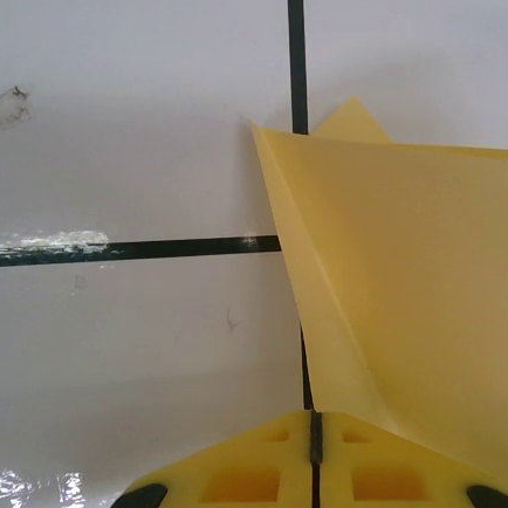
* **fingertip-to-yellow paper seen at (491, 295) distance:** 0.05 m.
